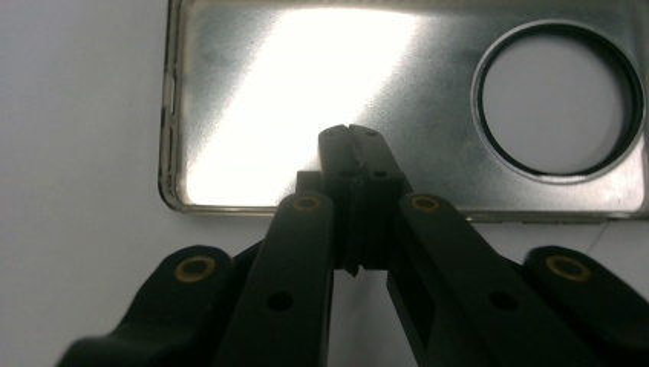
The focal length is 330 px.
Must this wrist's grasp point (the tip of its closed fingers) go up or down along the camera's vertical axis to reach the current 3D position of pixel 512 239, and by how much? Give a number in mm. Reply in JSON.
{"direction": "down", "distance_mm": 23}

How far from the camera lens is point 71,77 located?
0.115 metres

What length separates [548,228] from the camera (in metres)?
0.110

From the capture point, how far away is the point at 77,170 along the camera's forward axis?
4.41 inches

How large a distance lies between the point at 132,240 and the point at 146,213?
0.40 inches

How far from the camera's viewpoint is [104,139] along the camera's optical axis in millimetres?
113

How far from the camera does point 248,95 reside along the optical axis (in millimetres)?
115

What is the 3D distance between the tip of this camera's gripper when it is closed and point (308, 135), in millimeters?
17

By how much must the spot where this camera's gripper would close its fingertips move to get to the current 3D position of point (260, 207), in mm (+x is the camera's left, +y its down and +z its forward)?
(26, 12, 3)

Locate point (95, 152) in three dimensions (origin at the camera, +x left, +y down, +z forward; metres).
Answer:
(0.078, -0.011, 0.113)

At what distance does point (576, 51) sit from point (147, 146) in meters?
0.153

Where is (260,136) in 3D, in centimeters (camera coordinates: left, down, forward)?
(2.2, -1.6, 11.4)

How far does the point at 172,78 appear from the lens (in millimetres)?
115

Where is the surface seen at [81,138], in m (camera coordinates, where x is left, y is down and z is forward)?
(0.083, -0.016, 0.113)

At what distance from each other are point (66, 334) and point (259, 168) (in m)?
0.082

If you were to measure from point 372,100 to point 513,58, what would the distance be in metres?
0.052

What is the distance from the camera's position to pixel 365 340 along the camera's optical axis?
107mm

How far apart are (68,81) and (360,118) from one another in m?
0.103

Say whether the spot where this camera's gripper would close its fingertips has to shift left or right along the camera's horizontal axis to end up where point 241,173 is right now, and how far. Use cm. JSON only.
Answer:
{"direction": "left", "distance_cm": 3.3}

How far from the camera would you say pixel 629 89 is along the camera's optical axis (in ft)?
0.378

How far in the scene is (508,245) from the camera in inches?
4.22

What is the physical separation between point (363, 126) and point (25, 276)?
0.123 m
